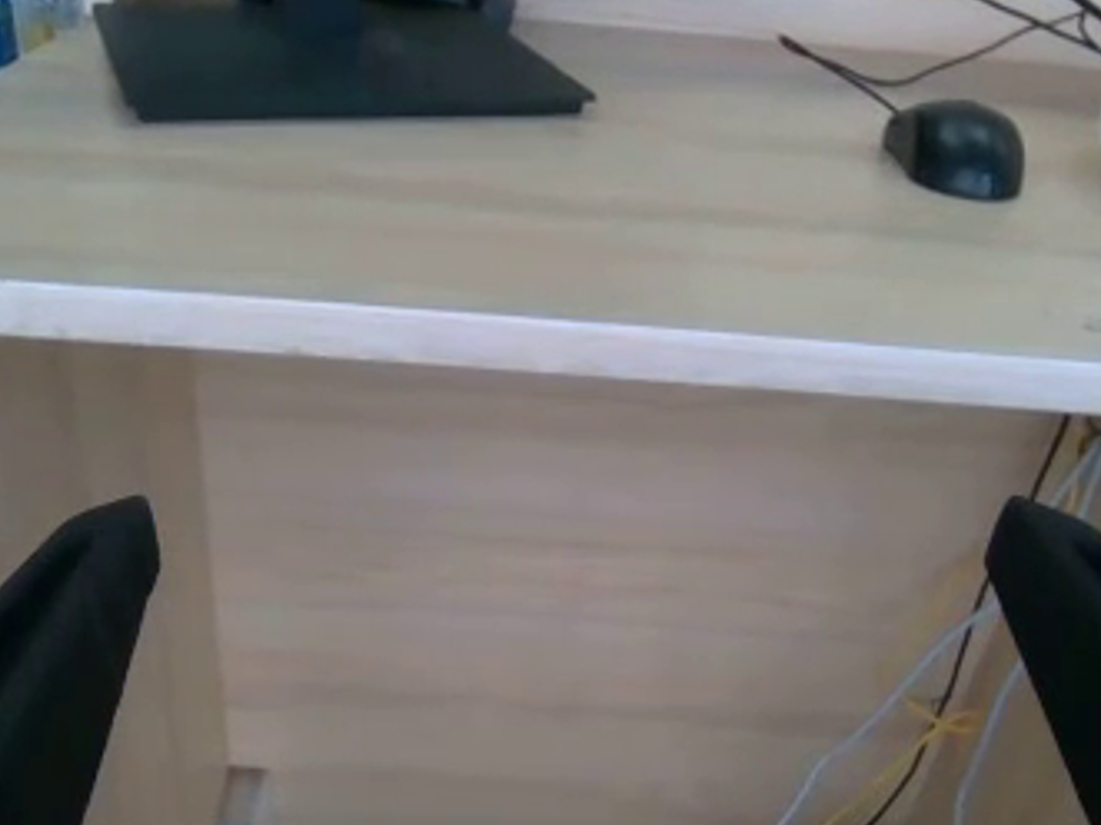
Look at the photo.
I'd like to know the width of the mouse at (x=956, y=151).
2.6in
